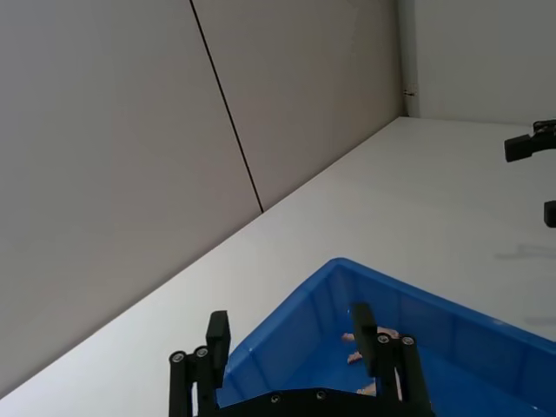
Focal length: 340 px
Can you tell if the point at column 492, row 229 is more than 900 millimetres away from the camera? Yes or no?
no
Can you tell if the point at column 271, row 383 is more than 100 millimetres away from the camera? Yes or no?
yes
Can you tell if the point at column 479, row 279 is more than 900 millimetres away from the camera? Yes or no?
no
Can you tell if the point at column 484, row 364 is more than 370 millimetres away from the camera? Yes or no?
no
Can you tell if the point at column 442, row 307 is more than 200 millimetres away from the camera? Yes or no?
yes
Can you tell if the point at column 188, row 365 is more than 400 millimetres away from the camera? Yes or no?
no
